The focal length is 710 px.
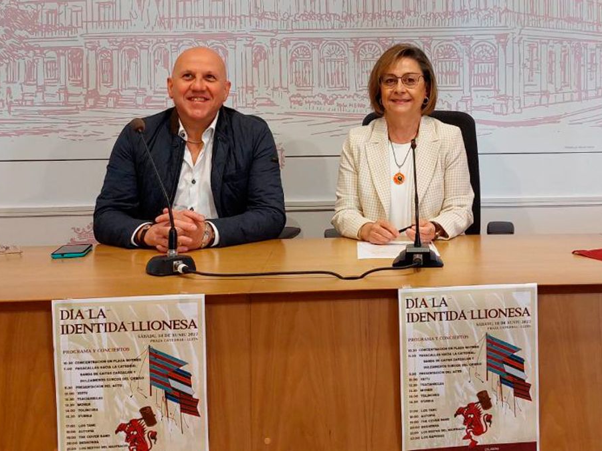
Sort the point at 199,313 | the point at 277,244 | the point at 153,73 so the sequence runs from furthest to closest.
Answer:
the point at 153,73 > the point at 277,244 > the point at 199,313

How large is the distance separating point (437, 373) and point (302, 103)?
1.90m

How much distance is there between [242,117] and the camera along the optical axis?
98.8 inches

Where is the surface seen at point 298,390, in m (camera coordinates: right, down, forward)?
(0.00, 0.34, 1.47)

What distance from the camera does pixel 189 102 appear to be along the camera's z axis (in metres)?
2.38

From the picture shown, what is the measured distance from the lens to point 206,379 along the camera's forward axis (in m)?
1.44

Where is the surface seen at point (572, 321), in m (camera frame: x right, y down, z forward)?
(0.57, 0.20, 1.51)

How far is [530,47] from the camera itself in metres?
3.20

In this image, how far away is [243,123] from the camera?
2487mm

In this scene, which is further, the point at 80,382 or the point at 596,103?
the point at 596,103

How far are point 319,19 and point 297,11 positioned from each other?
0.10m

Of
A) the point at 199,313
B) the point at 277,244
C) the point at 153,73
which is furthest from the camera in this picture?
the point at 153,73

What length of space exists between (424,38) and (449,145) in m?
0.90

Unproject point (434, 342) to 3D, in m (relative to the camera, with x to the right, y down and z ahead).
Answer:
(0.28, 0.24, 1.49)

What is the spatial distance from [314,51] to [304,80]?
137 mm

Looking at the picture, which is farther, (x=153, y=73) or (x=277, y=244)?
(x=153, y=73)

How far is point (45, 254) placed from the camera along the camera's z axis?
1.99m

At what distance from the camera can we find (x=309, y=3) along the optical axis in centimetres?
313

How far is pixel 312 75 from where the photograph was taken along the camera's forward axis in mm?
3156

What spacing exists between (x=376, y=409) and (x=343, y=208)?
1.06m

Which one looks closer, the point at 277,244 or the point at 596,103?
the point at 277,244

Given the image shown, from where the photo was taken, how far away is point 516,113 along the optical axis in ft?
10.6

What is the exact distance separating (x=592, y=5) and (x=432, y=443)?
246 centimetres
